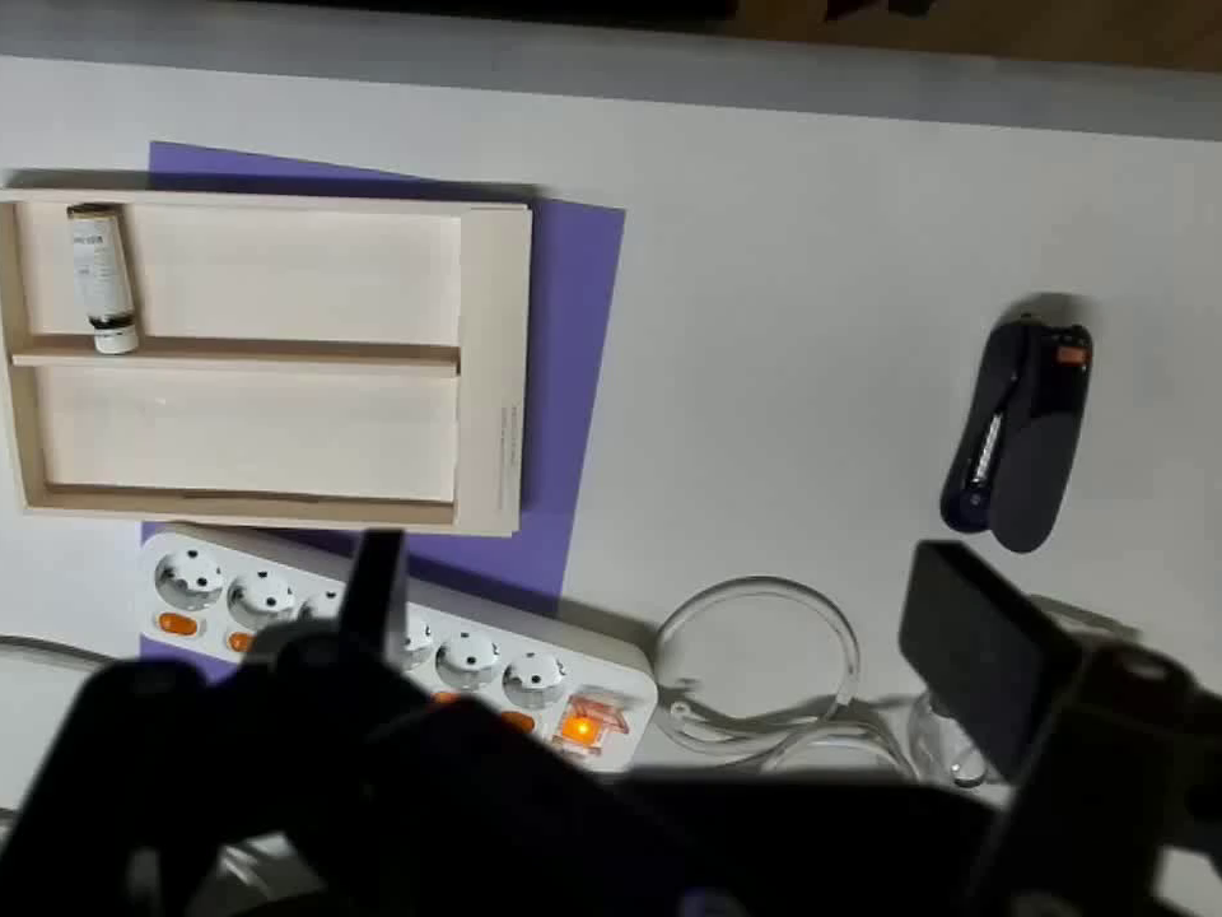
1. Is the wooden tray's width under 3.4in?
no
2. What is the distance between the camera and the purple sheet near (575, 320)?
roughly 20.8in
3. Distance from the small bottle near (103, 261) to the black stapler near (1030, 433)?
roughly 20.1in
